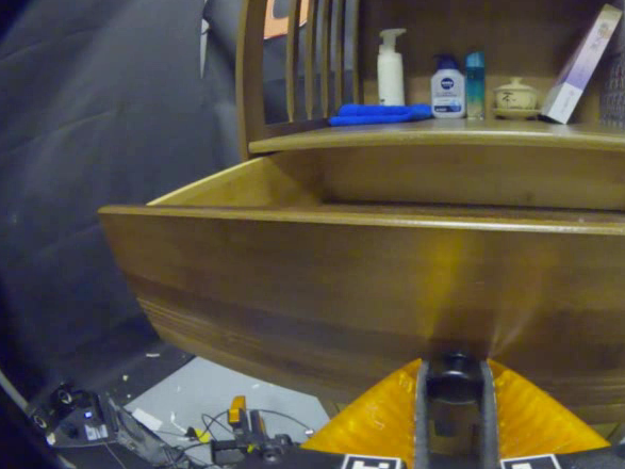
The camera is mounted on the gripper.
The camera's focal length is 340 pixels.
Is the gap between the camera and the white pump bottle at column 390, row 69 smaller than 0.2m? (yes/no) no
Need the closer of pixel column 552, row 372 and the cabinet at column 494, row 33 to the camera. pixel column 552, row 372
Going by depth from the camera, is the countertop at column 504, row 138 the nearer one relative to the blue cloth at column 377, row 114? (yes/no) yes
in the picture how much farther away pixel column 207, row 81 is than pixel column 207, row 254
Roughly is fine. around 0.90m
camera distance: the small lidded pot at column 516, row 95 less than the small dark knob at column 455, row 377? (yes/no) no
